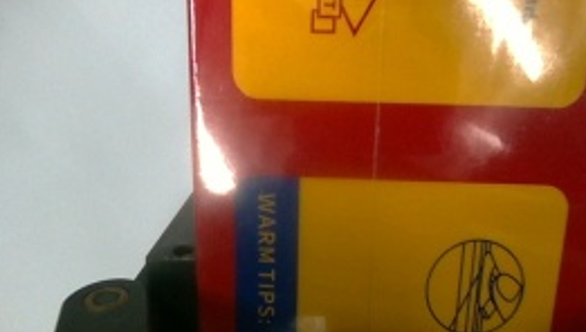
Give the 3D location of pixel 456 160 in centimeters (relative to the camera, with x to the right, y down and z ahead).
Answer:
(2.1, -0.1, 6.3)

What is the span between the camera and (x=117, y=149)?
0.183 metres

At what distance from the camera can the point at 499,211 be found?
63 mm

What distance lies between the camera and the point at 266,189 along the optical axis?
6.6 cm

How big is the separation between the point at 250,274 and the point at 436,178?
29 mm

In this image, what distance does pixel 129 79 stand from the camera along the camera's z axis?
0.181 meters

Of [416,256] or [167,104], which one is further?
[167,104]

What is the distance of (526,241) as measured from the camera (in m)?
0.064

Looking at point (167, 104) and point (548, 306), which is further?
point (167, 104)

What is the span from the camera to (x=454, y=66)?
0.199 feet

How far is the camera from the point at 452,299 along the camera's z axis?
67 millimetres

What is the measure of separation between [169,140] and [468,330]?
133 mm

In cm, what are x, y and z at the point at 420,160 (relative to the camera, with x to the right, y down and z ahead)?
(1.7, -0.1, 6.3)

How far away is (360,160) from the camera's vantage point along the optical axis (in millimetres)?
64

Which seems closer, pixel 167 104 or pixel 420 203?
pixel 420 203

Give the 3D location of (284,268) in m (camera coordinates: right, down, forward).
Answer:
(-0.001, 0.014, 0.068)

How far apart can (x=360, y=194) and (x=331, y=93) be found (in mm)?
14

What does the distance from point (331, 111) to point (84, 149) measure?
150 millimetres

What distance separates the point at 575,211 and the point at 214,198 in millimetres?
48

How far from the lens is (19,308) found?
201mm
